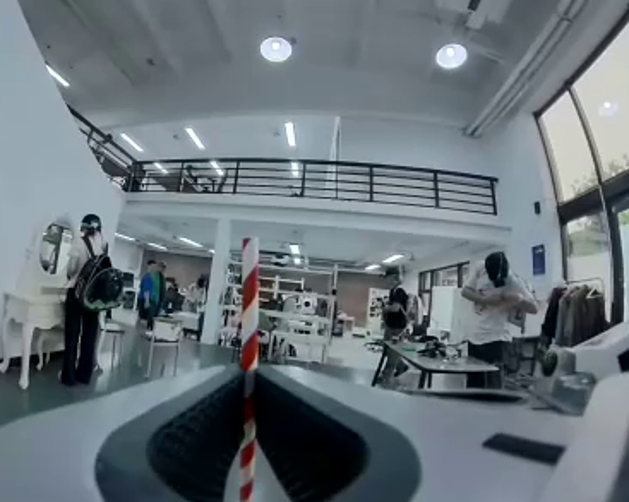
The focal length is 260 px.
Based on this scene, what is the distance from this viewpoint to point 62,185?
175.2 cm

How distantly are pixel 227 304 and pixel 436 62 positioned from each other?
6.465 m

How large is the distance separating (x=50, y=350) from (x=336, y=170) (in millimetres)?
5159

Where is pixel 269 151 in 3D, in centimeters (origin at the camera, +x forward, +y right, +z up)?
(771.3, -131.1, 314.0)

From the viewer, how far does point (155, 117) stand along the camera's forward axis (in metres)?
4.984

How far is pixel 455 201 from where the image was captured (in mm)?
4873

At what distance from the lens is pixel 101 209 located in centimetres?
246.7

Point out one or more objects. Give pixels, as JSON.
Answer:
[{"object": "red-and-white striped straw", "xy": [249, 309]}]

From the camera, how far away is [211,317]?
422.3 centimetres

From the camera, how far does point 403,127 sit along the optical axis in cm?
540.7

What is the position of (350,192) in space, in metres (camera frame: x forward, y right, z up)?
(4.817, 0.685, 1.068)

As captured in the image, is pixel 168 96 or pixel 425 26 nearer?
pixel 425 26

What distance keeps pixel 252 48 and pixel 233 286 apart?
16.495 feet

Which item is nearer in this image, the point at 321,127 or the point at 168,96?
the point at 168,96

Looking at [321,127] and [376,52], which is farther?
[321,127]

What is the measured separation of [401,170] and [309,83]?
267.3 cm

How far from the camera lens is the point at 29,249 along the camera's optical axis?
4.712 ft

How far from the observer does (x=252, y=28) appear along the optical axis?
158.76 inches
